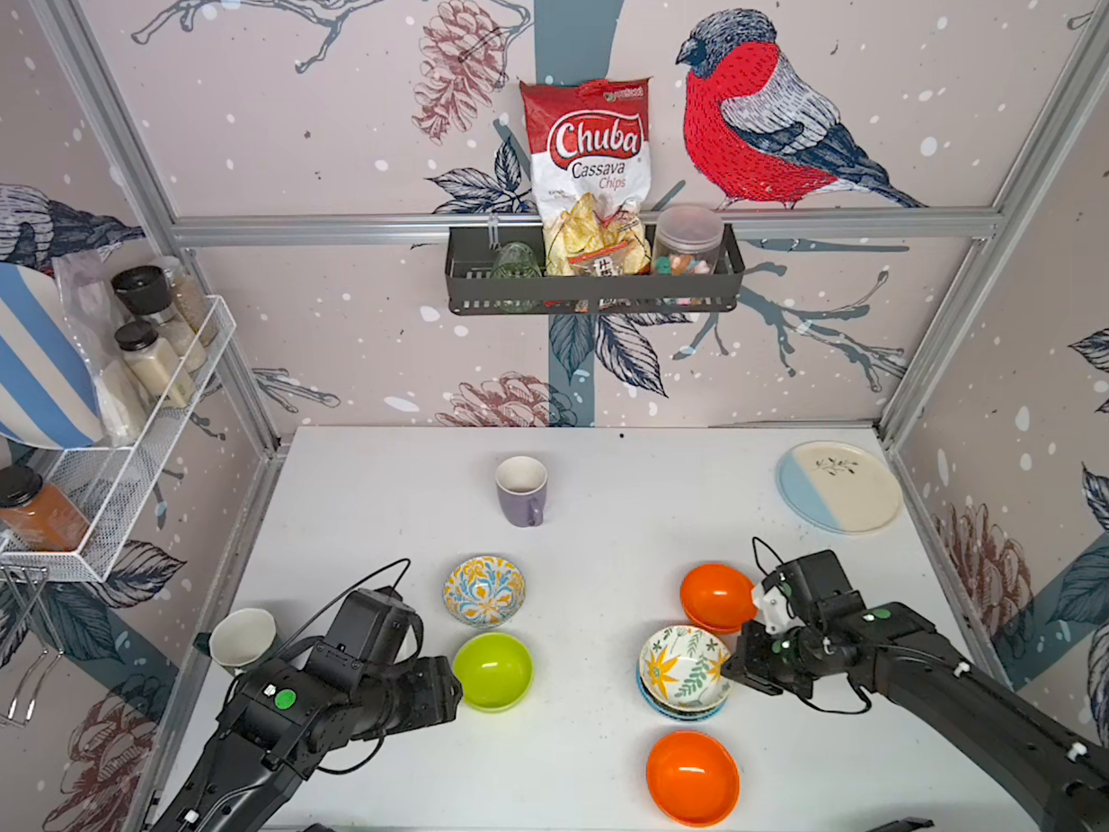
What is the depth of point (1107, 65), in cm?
78.1
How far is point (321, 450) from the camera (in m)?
1.233
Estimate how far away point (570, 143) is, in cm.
79.7
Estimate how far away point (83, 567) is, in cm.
63.9
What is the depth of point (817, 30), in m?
1.188
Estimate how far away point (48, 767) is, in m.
0.759
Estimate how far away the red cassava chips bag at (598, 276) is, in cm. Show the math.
Edge pixels: (548, 276), (649, 275)
True size ≈ 14.2 cm
Apparent size = √((649 − 548)² + (276 − 275)²) = 101 px
Focal length ≈ 650 px
Distance = focal length × true size / apparent size = 650 × 14.2 / 101 = 91.4 cm
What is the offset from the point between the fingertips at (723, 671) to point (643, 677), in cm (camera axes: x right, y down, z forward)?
-10.6, 0.5, -1.1
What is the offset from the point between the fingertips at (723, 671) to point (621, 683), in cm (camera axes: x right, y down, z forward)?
-12.3, 3.8, 7.5
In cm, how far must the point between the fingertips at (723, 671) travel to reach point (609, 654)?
17.1
